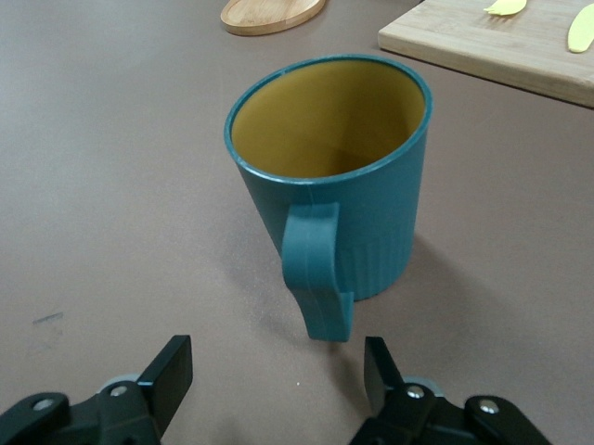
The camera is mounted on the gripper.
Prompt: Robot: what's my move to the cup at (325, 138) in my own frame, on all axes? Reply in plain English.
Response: Shift 0.024 meters to the right, 0.106 meters up and 0.037 meters forward.

